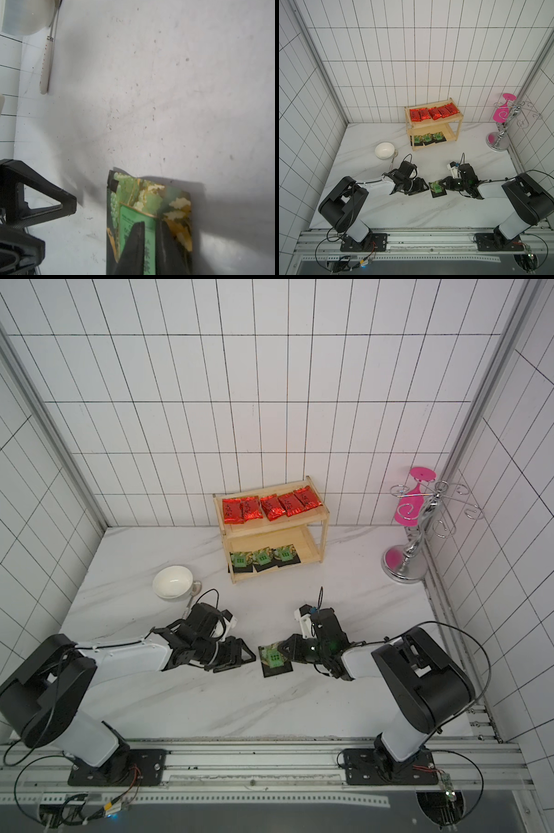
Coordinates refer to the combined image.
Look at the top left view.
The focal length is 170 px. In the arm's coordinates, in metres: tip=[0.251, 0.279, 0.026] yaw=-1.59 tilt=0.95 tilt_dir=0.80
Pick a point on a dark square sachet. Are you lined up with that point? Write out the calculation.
Dark square sachet: at (150, 199)
Going straight down, the gripper lands at: (158, 228)
Offset right in the picture ≈ -0.007 m
Offset up in the picture ≈ 0.013 m
Picture right, in the arm's axes = (cos(yaw), sin(yaw)) = (cos(-1.59), sin(-1.59)) = (-0.019, -1.000)
Picture up, in the arm's axes = (-sin(yaw), cos(yaw)) = (1.000, -0.019)
Move = offset right × picture right + offset up × picture up = -0.007 × (-0.019, -1.000) + 0.013 × (1.000, -0.019) = (0.013, 0.007) m
Target = tip + move = (0.251, 0.279) + (0.013, 0.007) = (0.264, 0.286) m
Length of the move = √(0.013² + 0.007²) = 0.015 m
Lined up (within 0.02 m)? 0.015 < 0.02, so yes
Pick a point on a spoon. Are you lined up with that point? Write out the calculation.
Spoon: at (46, 65)
Going straight down, the gripper lands at: (158, 228)
Offset right in the picture ≈ -0.240 m
Offset up in the picture ≈ 0.175 m
Picture right, in the arm's axes = (cos(yaw), sin(yaw)) = (cos(-1.59), sin(-1.59)) = (-0.019, -1.000)
Picture up, in the arm's axes = (-sin(yaw), cos(yaw)) = (1.000, -0.019)
Move = offset right × picture right + offset up × picture up = -0.240 × (-0.019, -1.000) + 0.175 × (1.000, -0.019) = (0.180, 0.237) m
Target = tip + move = (0.251, 0.279) + (0.180, 0.237) = (0.431, 0.516) m
Length of the move = √(0.180² + 0.237²) = 0.298 m
Lined up (within 0.02 m)? 0.298 ≥ 0.02, so no
